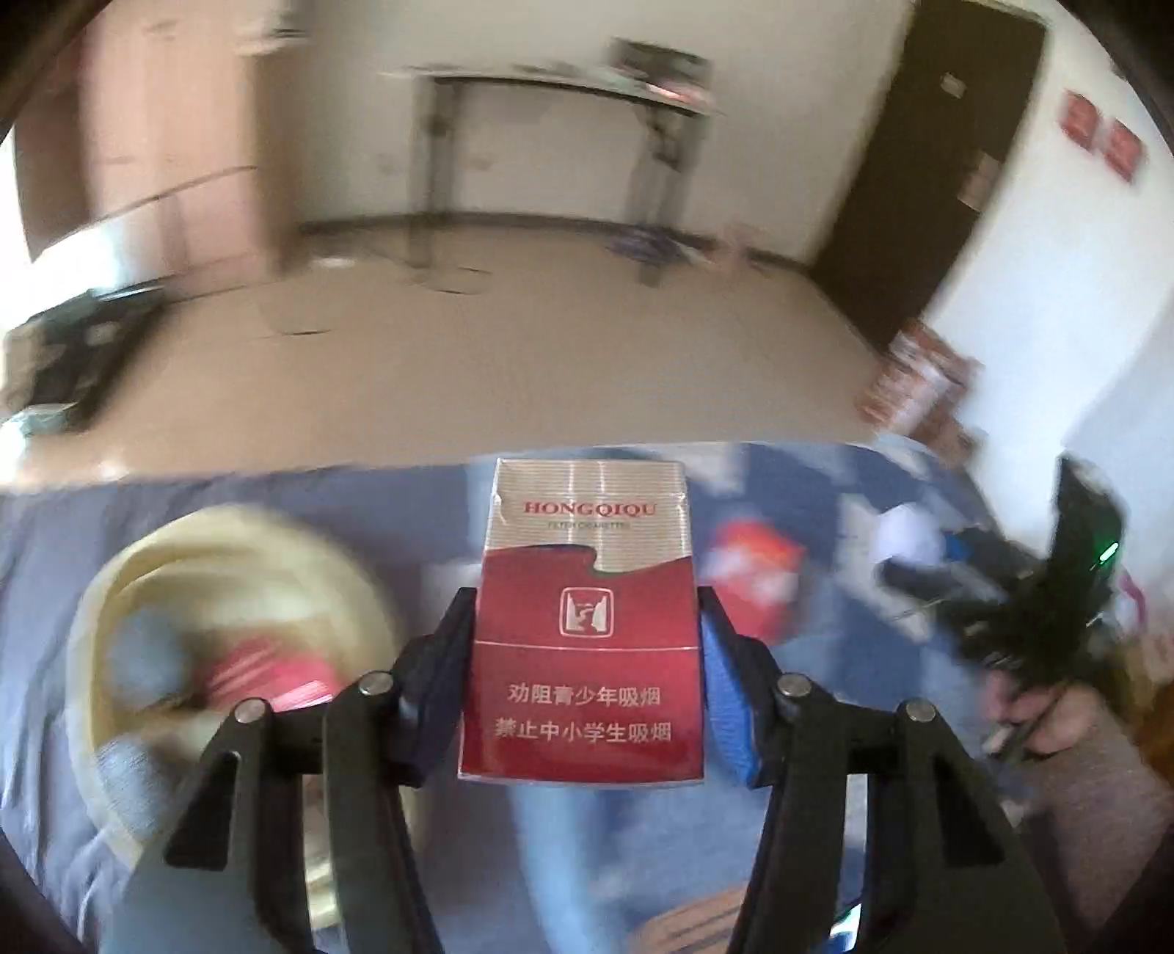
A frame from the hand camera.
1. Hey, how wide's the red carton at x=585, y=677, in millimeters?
52mm
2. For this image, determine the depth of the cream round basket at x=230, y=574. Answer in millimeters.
235mm
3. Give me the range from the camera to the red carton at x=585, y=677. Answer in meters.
0.095m
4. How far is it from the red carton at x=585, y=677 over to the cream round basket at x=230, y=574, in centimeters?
27.6cm
